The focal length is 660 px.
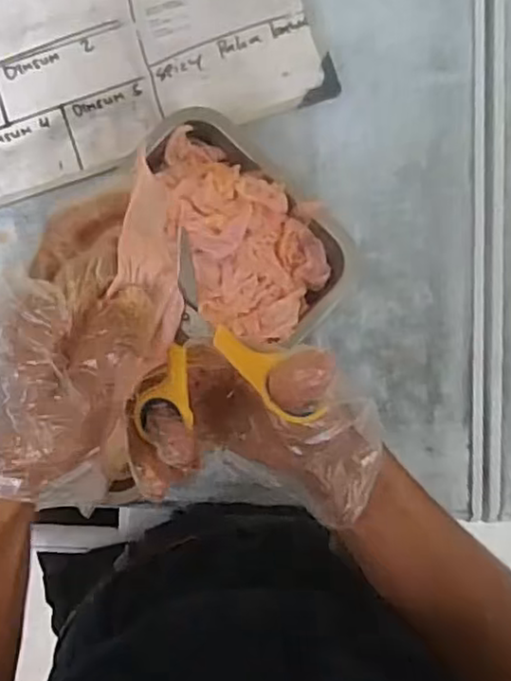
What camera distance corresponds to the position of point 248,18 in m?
0.612

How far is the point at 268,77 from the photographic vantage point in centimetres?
60.6

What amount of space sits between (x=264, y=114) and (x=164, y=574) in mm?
396

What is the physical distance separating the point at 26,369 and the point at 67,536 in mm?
377

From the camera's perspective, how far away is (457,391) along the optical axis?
631mm

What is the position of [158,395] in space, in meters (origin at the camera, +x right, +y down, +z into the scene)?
(-0.051, 0.028, 0.335)

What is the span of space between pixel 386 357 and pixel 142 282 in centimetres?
36.2

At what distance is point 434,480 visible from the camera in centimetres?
62.8

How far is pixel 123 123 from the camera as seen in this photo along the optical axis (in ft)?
1.945

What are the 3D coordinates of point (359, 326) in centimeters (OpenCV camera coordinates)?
(8.7, -1.3, 62.4)

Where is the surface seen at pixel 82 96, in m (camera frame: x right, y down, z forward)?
(-0.162, -0.226, 0.590)

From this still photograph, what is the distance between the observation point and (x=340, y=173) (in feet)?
2.049

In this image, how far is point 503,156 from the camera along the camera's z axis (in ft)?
2.110

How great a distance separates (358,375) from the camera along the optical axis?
2.035 feet

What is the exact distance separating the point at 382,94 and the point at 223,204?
20.2 cm

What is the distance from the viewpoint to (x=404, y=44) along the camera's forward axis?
636mm

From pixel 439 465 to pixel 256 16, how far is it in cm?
43.5
